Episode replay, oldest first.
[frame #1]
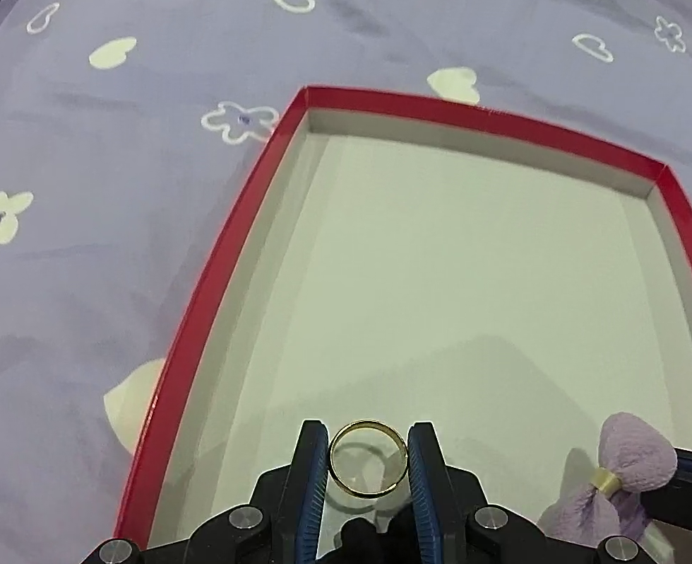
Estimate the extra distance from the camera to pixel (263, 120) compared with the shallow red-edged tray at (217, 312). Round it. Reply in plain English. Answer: Pixel (263, 120) sits 7 centimetres further back.
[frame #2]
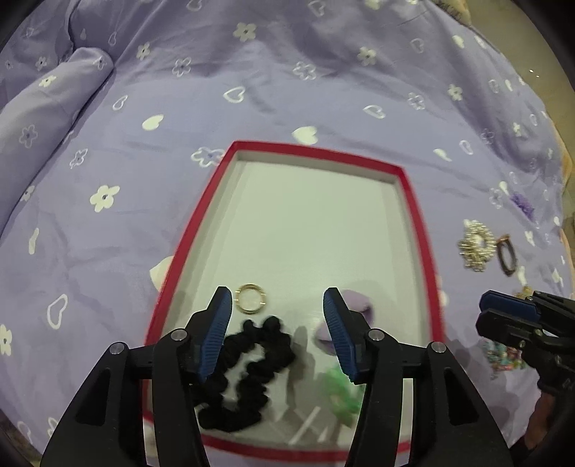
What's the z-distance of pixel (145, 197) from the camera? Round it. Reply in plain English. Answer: Around 21 centimetres.
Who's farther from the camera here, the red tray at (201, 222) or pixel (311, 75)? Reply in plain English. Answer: Pixel (311, 75) is further away.
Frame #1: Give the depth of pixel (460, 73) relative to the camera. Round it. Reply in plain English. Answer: It's roughly 27 centimetres from the lens.
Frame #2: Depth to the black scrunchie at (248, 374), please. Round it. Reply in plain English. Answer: The depth is 12 centimetres.
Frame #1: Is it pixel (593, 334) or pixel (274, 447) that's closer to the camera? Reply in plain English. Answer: Pixel (274, 447) is the nearer one.
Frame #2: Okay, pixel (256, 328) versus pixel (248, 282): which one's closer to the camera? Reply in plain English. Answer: Pixel (256, 328), I think.
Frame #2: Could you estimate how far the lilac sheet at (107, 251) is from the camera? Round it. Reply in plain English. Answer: That's 17 centimetres.
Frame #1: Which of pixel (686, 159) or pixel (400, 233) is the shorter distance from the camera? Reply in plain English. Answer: I'd say pixel (400, 233).
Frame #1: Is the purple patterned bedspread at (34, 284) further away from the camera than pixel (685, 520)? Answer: yes
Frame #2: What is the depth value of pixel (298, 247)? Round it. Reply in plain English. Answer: I'd estimate 20 centimetres.
